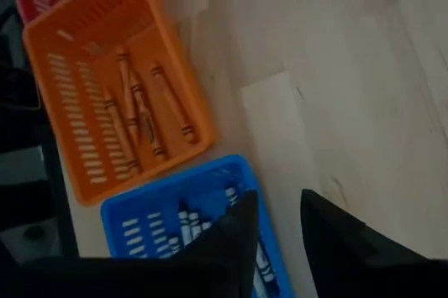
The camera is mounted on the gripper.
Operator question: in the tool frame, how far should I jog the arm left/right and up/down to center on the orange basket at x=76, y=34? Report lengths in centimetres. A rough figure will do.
left 16 / up 7
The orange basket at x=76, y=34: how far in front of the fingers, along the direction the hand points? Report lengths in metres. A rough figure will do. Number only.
0.16
